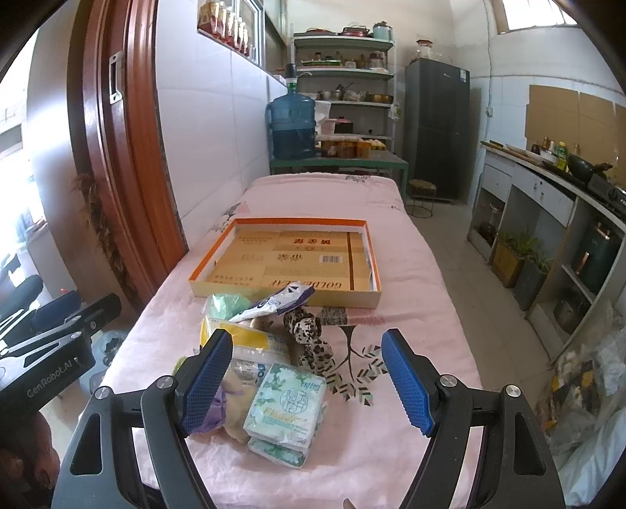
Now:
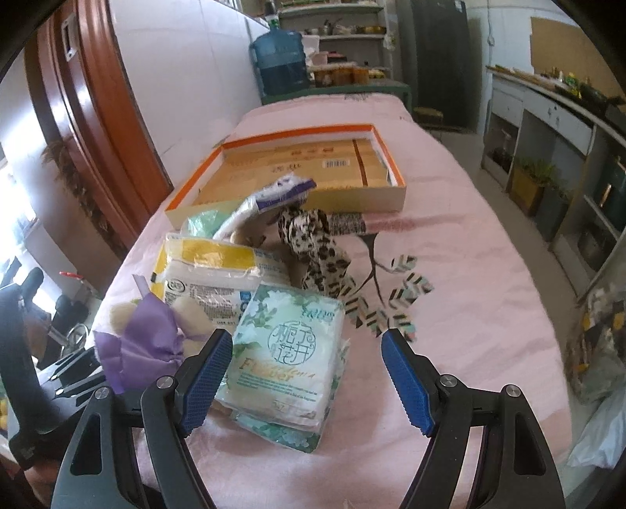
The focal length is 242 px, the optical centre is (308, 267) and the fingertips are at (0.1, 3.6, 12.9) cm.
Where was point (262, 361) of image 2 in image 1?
[276, 410]
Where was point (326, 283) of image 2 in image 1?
[316, 366]
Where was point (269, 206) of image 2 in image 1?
[284, 311]
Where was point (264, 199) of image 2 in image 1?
[281, 306]
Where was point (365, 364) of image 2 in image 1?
[337, 418]
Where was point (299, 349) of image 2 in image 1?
[298, 405]
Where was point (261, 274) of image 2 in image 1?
[272, 353]
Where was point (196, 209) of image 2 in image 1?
[219, 288]
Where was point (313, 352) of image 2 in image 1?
[306, 407]
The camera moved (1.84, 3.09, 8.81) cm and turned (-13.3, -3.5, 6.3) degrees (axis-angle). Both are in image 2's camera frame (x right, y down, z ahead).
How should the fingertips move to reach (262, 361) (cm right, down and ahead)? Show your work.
In image 1: (276, 410)
Lens distortion: significant, but it mostly cancels in the depth
With the camera's turn undone = (276, 410) rotated by (13.3, 3.5, -6.3) degrees = (305, 343)
Shift in x = 305 − 262 = 43 px
Pixels from centre = 305 − 308 = -3 px
Depth = (focal length × move right − pixels from centre × move ahead) / shift = (242 × 1.84 − (-3) × 8.81) / 43 = (445.28 − (-26.43)) / 43 = 471.71 / 43 = 11.0 cm
Right of the camera ≈ -2.3 cm
Down from the camera ≈ 4.6 cm
Offset = (right, down, depth) − fingertips = (-2.3, 4.6, 11.0) − (0.1, 3.6, 12.9) = (-2.4, 1.0, -1.9) cm
Between the fingers? maybe
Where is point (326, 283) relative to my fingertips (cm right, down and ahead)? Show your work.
In image 1: (316, 366)
Lens distortion: too large to triangulate
Depth ≈ 15.8 cm
Right of the camera = (x − centre x) × depth / focal length = (326 − 308) × 15.8 / 242 = 1.2 cm
Down from the camera = (y − centre y) × depth / focal length = (283 − 267) × 15.8 / 242 = 1.0 cm
Offset = (right, down, depth) − fingertips = (1.2, 1.0, 15.8) − (0.1, 3.6, 12.9) = (1.1, -2.6, 2.9) cm
Between the fingers? no
